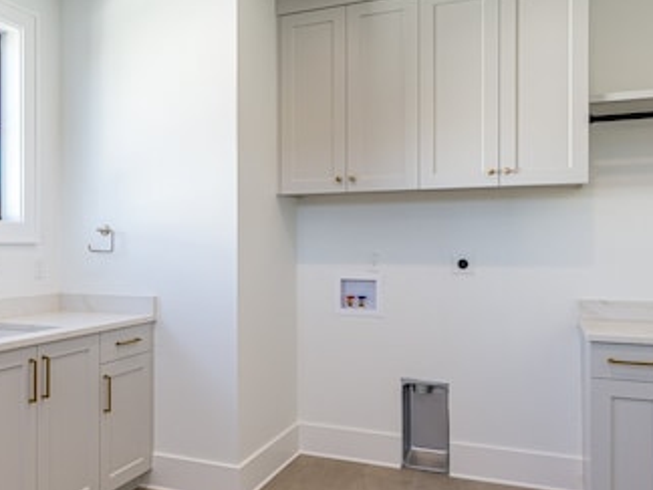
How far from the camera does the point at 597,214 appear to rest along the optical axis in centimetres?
328

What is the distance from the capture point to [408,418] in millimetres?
3577

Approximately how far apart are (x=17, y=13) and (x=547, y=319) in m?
3.10

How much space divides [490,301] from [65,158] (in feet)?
7.92

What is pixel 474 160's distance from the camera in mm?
3184

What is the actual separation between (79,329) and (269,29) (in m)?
1.89

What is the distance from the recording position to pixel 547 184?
3.08 meters

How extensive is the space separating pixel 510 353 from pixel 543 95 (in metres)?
1.31

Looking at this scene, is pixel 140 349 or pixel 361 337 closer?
pixel 140 349

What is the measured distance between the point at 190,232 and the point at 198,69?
807 mm

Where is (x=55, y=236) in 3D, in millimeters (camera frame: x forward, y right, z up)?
(3208, -1482, 43)

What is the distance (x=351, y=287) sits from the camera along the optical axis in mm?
3646

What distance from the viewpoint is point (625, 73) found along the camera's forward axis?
3.27m

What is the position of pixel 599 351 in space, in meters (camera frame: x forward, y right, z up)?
(2.72, 1.10, -0.44)

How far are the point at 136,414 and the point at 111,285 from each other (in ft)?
2.24

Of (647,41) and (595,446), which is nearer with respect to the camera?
(595,446)

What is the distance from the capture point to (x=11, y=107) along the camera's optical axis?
9.84ft

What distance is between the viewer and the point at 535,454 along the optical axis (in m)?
3.34

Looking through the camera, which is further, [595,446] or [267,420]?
[267,420]

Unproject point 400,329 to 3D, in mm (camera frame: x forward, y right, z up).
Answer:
(3557, 391, -476)

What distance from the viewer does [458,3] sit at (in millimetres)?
3201
